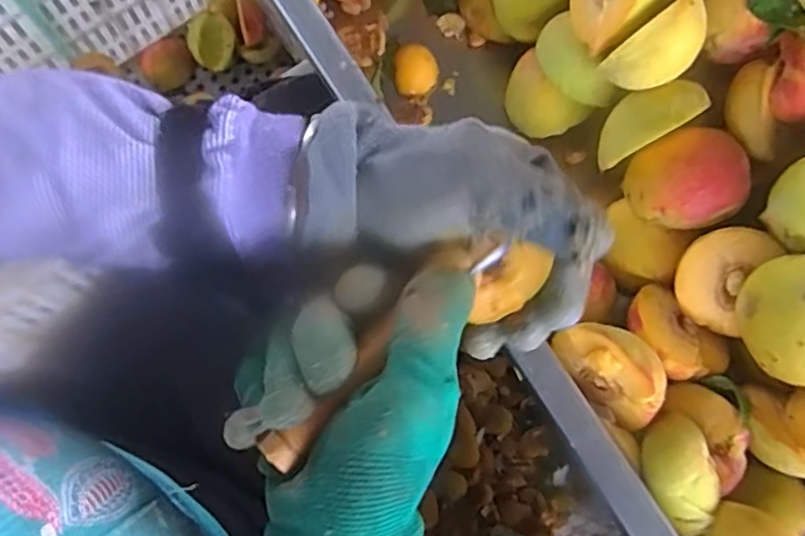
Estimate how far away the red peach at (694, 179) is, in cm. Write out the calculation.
Edge pixels: (622, 180), (751, 179)
Real size ≈ 7.9 cm
Size in the image = √((751 - 622)² + (180 - 179)²) = 129 px
Focal length ≈ 650 px
Distance from the camera = focal length · real size / size in the image = 650 · 7.9 / 129 = 39.8 cm
